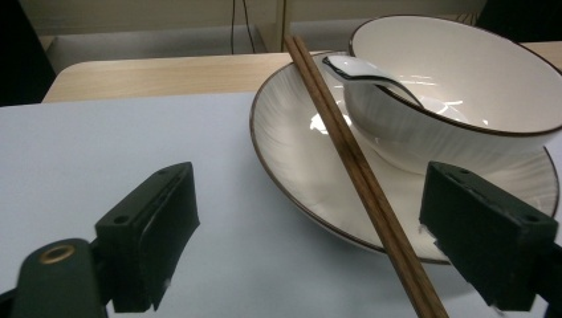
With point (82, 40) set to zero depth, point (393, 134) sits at -1119 millimeters.
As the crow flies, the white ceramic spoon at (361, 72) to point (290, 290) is 105 millimeters.
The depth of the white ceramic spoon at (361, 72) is 113 millimeters.
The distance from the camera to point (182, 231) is 86 millimeters.
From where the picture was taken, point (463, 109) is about 185 millimeters away.
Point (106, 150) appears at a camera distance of 190 millimeters.
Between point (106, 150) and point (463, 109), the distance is 236 millimeters.
